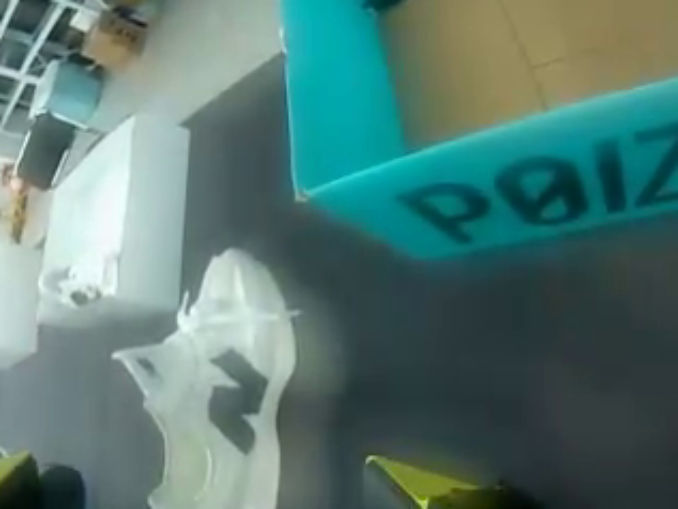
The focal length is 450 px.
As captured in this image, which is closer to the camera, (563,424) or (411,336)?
(563,424)

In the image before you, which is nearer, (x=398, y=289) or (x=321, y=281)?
(x=398, y=289)

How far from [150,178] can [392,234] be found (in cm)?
41.6

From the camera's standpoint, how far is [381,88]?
1.326ft

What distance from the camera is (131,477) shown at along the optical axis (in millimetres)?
578

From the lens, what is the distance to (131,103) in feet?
8.992

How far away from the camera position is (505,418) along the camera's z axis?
307mm

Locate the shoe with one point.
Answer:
(217, 383)

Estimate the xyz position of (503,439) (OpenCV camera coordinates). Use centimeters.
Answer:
(13.1, 13.0, 30.4)

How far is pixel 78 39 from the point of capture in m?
3.303

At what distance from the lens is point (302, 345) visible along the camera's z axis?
0.442m

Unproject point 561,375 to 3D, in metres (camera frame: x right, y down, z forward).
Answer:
(0.166, 0.079, 0.291)

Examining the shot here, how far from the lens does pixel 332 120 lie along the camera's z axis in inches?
12.50

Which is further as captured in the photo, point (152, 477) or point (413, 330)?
point (152, 477)

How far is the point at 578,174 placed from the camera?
22.1cm

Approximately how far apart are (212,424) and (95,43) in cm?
326.1

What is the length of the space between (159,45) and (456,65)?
2911mm

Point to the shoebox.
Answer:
[606,167]

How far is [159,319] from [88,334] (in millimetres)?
276
